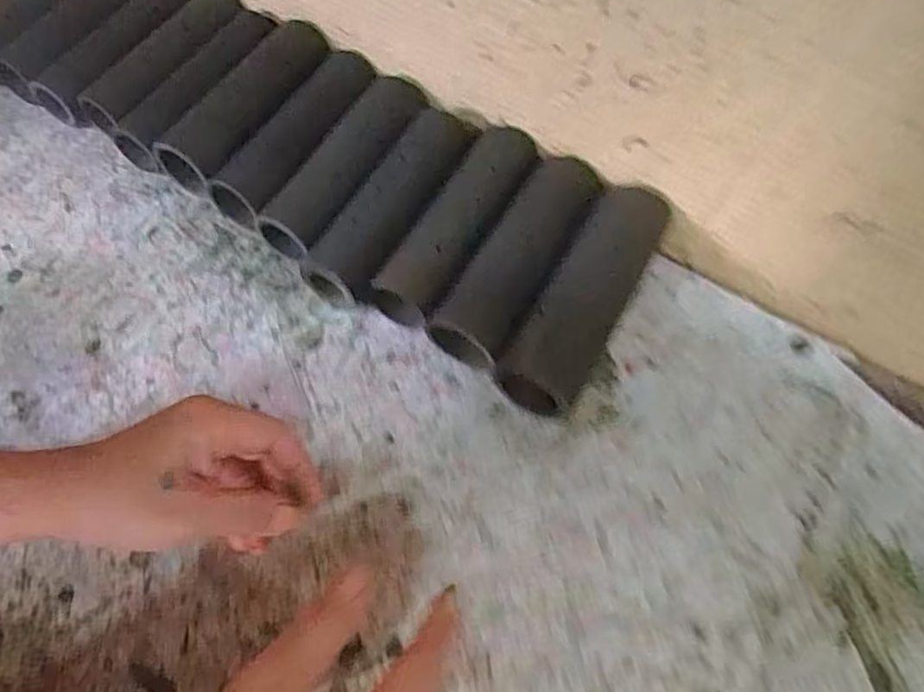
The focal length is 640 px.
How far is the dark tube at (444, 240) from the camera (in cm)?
50.9
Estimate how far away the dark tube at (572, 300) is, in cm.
46.4
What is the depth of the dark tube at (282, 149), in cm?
56.3
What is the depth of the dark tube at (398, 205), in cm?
52.0
